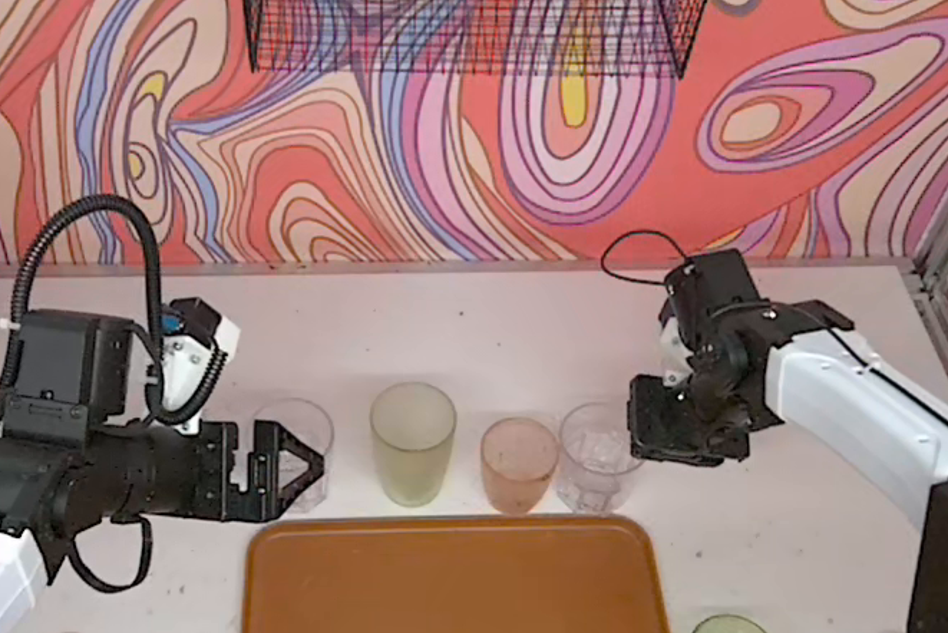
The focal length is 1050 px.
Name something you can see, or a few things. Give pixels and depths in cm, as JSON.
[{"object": "frosted pink tumbler", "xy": [518, 455], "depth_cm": 101.8}, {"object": "frosted pale green tumbler", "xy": [413, 419], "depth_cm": 96.3}]
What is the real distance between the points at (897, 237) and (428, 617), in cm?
75.4
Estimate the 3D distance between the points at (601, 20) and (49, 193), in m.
0.63
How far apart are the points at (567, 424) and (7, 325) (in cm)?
54.6
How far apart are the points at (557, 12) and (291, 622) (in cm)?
63.9
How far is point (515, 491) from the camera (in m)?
1.02
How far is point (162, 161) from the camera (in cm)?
115.5
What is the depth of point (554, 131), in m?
1.14
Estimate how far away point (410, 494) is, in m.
1.01
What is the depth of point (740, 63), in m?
1.07
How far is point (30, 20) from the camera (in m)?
1.03
